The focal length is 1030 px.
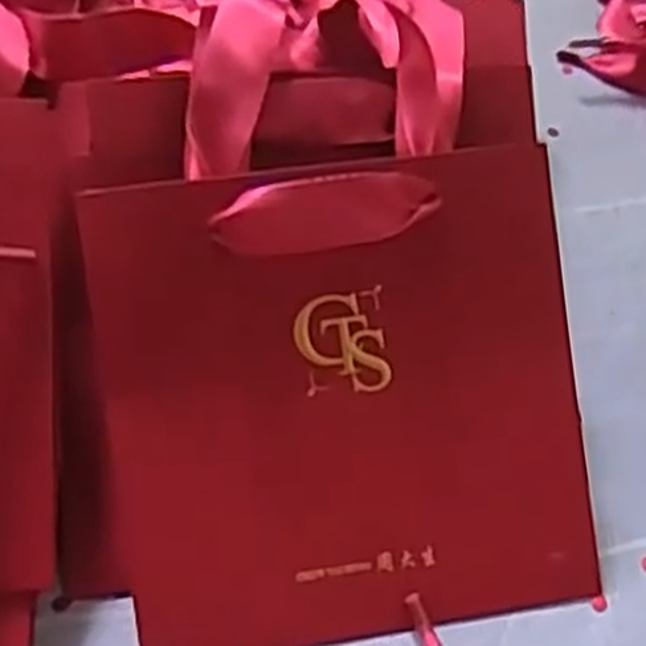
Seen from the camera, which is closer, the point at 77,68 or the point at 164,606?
the point at 164,606

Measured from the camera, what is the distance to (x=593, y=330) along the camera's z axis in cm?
37.8

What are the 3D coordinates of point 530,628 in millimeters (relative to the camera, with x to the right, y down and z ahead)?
(63, 92, 304)

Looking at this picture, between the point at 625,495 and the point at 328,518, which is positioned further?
the point at 625,495

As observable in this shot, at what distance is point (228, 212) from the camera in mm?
297

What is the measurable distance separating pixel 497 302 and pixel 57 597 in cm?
15.9

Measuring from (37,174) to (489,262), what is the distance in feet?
0.434

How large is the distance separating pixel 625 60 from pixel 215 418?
0.294m

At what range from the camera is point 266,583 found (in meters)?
0.296

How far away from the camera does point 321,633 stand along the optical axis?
0.979ft

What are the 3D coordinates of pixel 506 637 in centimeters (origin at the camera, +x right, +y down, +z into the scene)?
(5.5, 9.4, 30.2)

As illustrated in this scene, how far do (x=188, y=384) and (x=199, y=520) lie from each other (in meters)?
0.039

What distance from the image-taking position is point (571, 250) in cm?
40.7

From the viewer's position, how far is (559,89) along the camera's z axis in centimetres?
48.2

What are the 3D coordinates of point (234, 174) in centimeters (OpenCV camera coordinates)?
(-2.6, -4.3, 30.8)

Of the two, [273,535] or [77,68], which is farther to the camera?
[77,68]

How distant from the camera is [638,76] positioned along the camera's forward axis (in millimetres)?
481

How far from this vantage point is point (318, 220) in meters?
0.300

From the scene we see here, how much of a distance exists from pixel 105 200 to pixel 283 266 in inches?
2.09

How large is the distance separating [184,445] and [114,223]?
0.065 metres

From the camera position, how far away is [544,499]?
305 millimetres
